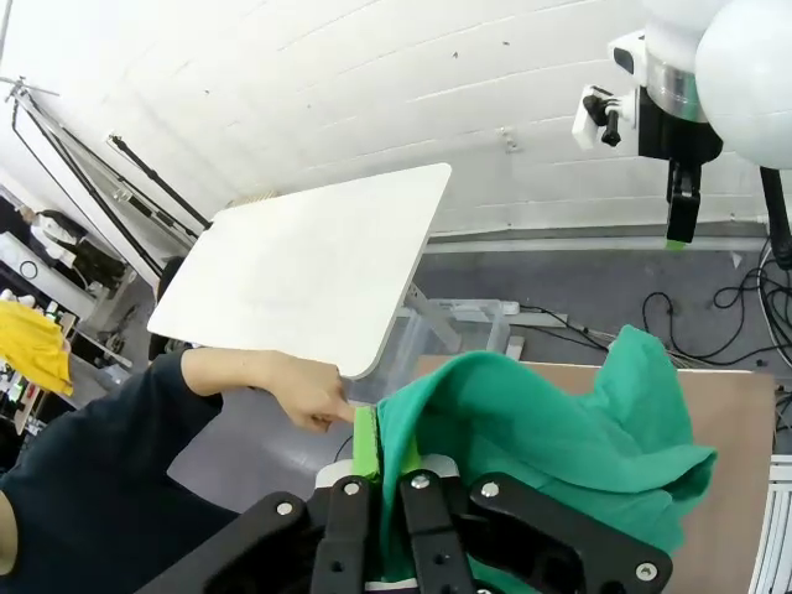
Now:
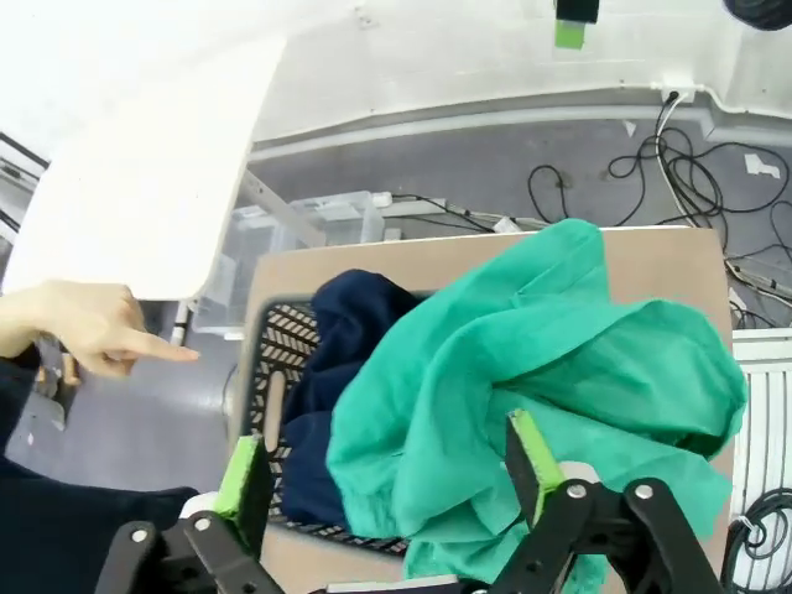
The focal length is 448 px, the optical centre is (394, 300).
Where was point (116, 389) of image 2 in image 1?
[231, 433]
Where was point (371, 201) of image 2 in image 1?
[501, 308]
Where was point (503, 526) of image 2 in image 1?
hidden
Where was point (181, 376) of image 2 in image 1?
[298, 436]
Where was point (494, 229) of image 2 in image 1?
[608, 349]
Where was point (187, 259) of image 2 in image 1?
[355, 345]
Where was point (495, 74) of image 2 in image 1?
[622, 203]
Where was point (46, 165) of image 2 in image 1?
[207, 224]
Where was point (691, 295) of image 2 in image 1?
[742, 425]
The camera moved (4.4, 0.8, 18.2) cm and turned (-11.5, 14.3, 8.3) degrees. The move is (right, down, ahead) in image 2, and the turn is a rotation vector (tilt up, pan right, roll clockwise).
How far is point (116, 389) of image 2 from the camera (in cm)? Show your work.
Match in image 1: (231, 433)
Lens distortion: too large to triangulate
Depth ≈ 202.0 cm
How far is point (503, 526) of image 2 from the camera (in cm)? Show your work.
Match in image 1: hidden, so can't triangulate
Depth ≈ 20.1 cm
